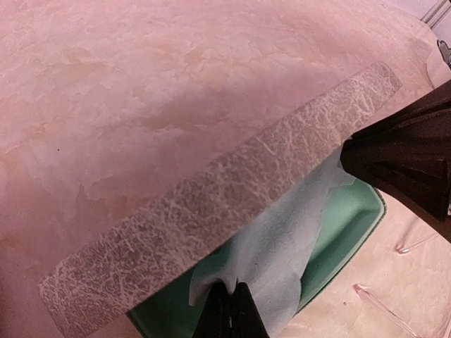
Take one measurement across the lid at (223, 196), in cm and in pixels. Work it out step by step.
True span ≈ 1.5 cm
Opposite edges: (204, 168), (242, 224)
Span in pixels = √((242 − 204)² + (224 − 168)²) = 68 px
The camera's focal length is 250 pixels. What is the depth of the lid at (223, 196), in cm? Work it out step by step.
Distance from the camera = focal length × true span ÷ span in pixels = 250 × 1.5 ÷ 68 = 5.5 cm
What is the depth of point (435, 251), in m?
0.16
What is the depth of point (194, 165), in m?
0.15
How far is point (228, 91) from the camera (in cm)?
17.1
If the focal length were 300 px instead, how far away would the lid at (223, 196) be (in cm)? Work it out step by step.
Distance from the camera = focal length × true span ÷ span in pixels = 300 × 1.5 ÷ 68 = 6.6 cm
